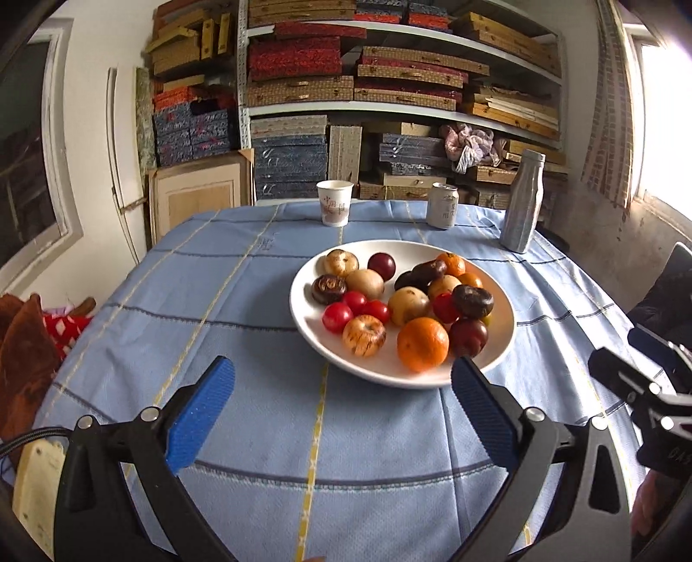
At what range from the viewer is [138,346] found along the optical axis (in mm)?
243

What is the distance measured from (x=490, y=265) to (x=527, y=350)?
0.650 ft

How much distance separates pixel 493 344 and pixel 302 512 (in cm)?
23.0

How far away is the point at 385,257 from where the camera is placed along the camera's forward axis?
34.0 cm

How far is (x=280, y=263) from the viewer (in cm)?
40.6

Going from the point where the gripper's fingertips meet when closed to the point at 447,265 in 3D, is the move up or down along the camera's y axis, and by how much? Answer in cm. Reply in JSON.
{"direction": "up", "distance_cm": 6.0}

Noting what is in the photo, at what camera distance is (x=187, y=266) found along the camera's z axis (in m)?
0.395

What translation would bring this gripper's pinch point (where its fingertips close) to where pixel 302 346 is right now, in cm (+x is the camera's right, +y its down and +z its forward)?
(-4.1, 2.8, 13.7)

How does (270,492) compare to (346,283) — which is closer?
(270,492)

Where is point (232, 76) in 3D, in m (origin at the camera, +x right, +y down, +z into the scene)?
(-0.714, -1.350, 1.219)

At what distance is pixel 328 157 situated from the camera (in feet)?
4.172

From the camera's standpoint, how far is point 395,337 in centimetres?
26.6

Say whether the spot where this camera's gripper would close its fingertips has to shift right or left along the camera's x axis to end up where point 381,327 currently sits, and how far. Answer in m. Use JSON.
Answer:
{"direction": "right", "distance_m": 0.036}

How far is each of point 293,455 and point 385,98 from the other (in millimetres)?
1386

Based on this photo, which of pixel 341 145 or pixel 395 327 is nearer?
pixel 395 327

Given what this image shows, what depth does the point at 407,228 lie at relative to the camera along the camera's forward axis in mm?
528

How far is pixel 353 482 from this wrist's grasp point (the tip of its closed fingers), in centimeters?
11.0

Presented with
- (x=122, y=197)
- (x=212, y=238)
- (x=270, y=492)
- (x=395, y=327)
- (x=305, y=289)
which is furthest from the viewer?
(x=122, y=197)

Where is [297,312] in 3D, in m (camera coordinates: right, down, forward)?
(-0.043, 0.027, 0.254)

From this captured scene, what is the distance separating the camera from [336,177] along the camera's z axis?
1.332 metres

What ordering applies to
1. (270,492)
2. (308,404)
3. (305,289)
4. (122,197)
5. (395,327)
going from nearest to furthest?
(270,492) < (308,404) < (395,327) < (305,289) < (122,197)

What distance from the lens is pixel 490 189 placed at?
1.226 metres

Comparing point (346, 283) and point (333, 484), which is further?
point (346, 283)

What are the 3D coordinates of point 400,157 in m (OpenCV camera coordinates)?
(0.299, -0.656, 1.238)

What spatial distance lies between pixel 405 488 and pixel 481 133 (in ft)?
5.103

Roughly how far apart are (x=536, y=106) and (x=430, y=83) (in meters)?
0.700

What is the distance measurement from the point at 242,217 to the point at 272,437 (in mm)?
512
